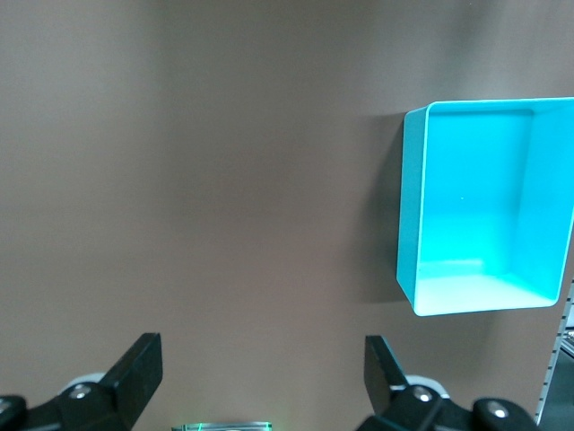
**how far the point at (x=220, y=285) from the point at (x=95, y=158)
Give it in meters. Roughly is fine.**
0.29 m

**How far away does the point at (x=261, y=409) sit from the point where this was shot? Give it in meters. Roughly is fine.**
0.69 m

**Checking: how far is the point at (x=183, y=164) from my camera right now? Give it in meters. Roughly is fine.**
0.55 m

